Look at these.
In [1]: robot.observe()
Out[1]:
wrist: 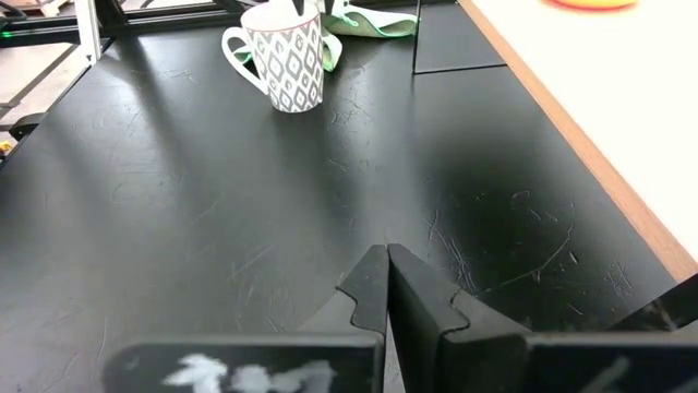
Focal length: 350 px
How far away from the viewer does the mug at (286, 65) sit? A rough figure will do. 38 cm
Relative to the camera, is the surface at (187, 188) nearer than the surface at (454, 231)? Nope
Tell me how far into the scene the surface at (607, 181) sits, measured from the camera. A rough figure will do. 14 cm
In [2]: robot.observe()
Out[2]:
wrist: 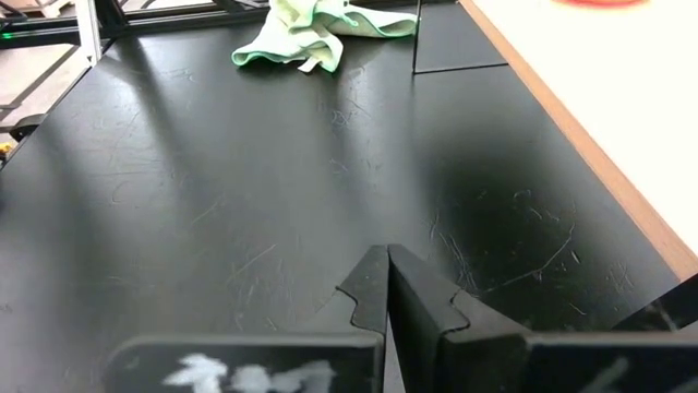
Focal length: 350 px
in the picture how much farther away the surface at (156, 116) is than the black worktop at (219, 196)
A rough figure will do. 11 cm
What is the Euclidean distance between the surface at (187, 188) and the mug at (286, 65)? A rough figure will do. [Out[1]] 16 cm
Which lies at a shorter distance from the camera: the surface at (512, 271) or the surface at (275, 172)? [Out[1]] The surface at (512, 271)
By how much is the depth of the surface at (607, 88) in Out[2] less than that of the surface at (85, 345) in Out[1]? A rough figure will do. 8 cm
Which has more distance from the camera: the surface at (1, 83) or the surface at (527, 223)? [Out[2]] The surface at (1, 83)
